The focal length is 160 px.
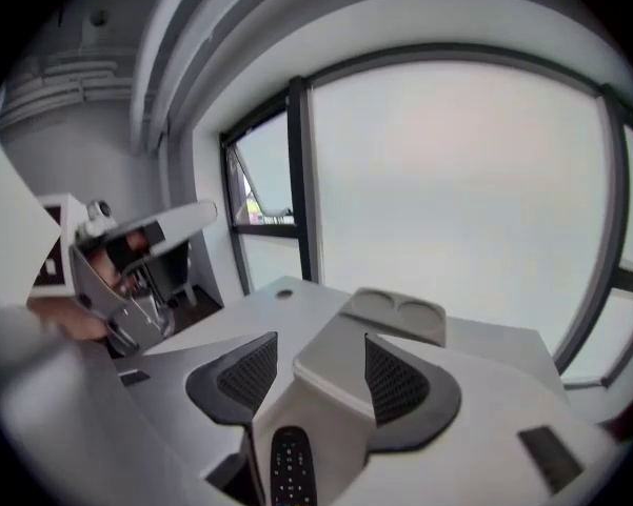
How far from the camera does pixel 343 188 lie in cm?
77.2

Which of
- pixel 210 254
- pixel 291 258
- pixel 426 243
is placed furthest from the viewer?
pixel 210 254

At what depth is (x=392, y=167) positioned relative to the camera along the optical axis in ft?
2.00

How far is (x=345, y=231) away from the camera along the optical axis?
83.4cm

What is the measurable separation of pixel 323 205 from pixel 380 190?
0.32 m

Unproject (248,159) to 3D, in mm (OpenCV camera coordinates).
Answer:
(-605, -829, 1233)

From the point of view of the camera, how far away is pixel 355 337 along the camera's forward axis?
23.7 centimetres

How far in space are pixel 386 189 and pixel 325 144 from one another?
15.79 inches

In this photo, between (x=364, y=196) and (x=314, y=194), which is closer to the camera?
(x=364, y=196)

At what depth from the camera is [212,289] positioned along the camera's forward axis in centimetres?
157.1

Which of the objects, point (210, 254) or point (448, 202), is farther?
point (210, 254)

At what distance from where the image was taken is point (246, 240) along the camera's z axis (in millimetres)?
1436

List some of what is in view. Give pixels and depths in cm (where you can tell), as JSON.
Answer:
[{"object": "black remote control", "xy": [288, 476]}, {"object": "white open container", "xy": [334, 431]}, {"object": "grey tray-like lid", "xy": [396, 303], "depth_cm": 28.3}]

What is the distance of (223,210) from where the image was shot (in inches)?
52.23

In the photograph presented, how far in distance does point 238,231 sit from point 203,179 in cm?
55.8

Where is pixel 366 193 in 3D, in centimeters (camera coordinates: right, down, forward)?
(23.5, -28.7, 71.3)

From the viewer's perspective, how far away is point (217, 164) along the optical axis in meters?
1.19

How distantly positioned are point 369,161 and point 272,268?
1067 millimetres
